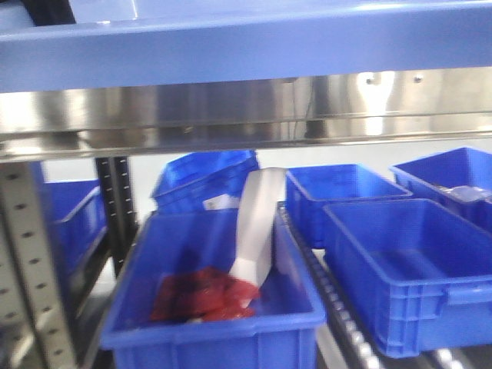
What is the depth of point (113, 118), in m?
0.417
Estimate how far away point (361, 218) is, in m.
1.099
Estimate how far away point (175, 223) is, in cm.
103.1
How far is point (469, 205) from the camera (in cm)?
112.7
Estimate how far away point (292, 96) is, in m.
0.429
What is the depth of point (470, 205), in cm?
112.3
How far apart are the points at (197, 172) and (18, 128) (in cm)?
106.2
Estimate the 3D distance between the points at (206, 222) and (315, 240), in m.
0.365
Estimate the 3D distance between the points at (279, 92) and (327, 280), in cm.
74.0
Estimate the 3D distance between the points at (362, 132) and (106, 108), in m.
0.310
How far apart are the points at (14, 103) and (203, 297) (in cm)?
62.1
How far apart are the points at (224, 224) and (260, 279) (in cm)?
17.8
